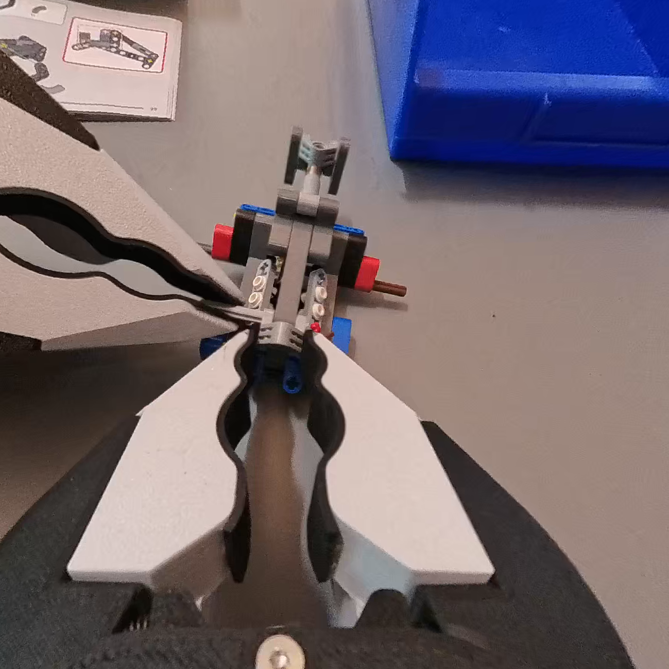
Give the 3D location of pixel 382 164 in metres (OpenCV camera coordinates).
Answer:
(0.024, -0.094, 0.250)

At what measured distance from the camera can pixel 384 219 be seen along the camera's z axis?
229 millimetres

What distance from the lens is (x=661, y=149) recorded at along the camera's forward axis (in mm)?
240

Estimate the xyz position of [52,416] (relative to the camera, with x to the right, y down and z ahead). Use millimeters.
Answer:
(-114, 33, 149)

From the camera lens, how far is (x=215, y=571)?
0.066 meters

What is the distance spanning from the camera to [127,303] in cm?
12.0

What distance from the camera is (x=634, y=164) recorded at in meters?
0.264

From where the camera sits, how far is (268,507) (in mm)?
147

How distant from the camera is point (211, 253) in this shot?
181 millimetres

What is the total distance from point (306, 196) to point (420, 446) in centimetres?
11.1

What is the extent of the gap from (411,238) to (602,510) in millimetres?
144

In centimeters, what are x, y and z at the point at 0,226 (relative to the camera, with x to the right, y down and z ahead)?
(-16.6, -5.3, 19.0)

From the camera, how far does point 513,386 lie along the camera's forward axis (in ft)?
0.623

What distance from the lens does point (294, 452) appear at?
15.9 centimetres
